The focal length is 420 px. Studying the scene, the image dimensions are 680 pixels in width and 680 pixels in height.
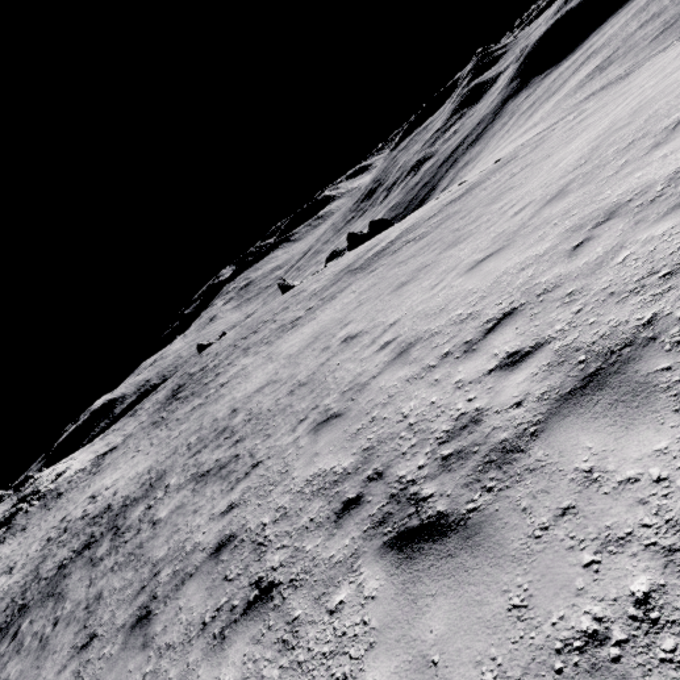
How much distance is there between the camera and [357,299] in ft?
51.3

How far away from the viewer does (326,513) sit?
4.75 m

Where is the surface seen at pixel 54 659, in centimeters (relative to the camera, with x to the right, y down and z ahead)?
(-564, 634, 884)

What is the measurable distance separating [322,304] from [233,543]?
1582 centimetres

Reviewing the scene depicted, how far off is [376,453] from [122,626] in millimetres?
5789

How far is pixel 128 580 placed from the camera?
9.21m

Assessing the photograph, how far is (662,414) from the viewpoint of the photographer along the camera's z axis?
2.31 meters

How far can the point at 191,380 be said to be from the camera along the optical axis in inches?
1570

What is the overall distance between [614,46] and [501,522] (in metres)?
101

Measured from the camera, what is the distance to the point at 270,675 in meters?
3.50

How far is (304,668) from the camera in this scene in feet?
10.6

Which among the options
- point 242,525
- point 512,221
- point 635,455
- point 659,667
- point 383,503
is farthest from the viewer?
point 512,221

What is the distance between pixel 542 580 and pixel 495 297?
13.8 feet

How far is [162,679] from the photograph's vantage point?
4883mm

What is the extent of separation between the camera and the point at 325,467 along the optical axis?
5.73 metres

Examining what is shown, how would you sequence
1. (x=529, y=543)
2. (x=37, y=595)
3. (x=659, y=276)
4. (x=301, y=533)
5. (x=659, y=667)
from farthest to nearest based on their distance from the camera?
(x=37, y=595) → (x=301, y=533) → (x=659, y=276) → (x=529, y=543) → (x=659, y=667)

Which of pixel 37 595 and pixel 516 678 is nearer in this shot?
pixel 516 678

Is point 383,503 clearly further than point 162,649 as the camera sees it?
No

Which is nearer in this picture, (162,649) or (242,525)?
(162,649)

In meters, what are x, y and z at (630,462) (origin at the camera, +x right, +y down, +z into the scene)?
(1.61, 0.68, 2.26)

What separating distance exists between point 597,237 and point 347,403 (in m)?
4.38

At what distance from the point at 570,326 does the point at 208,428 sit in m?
15.3

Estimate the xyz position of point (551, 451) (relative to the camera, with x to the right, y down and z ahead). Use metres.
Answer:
(1.44, 0.76, 2.80)
